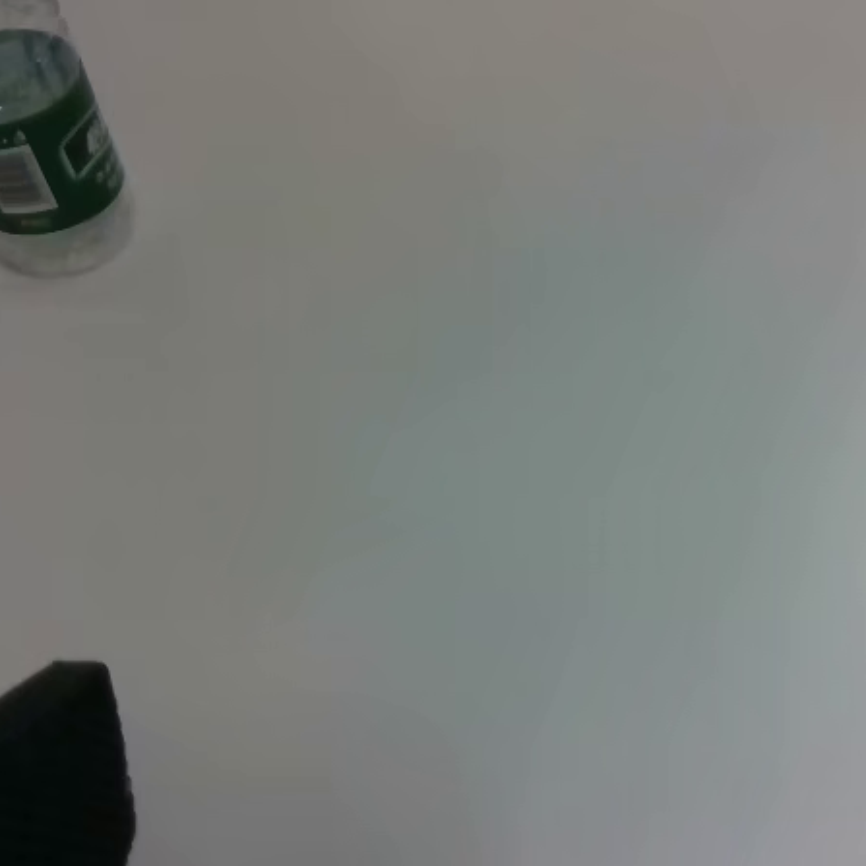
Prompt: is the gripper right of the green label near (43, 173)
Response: Yep

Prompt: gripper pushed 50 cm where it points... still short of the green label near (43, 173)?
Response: Nope

